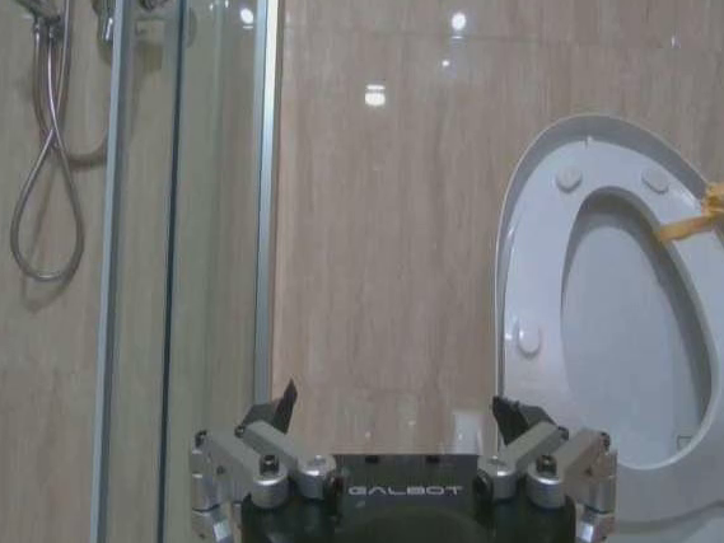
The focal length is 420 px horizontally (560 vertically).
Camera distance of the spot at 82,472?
34.5 in, roughly.
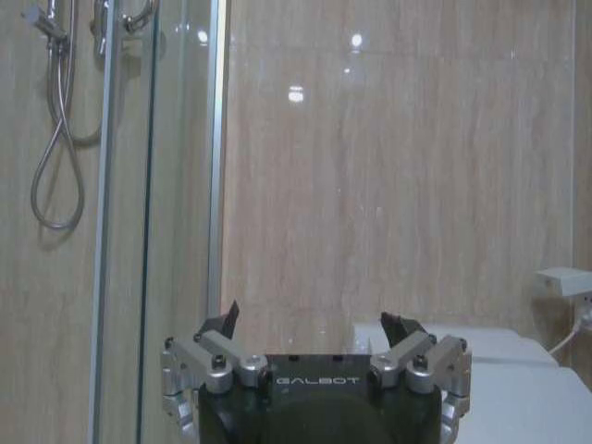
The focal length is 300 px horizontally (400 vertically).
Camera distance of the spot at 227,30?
35.3 in, roughly.
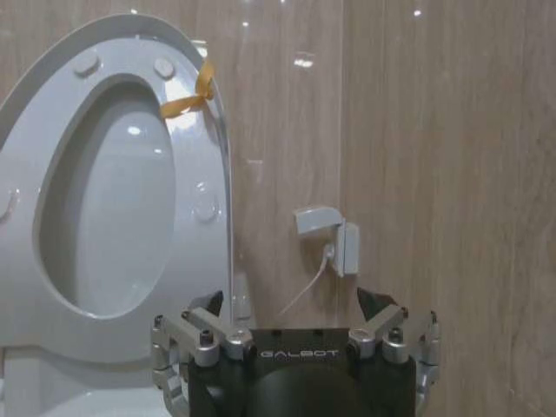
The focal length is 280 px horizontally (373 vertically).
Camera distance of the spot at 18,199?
15.8 in, roughly.
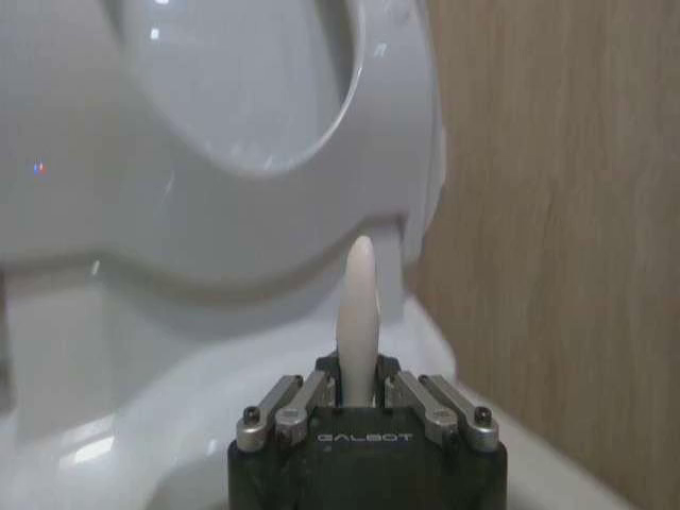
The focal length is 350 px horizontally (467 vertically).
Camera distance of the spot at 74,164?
7.8 in, roughly.
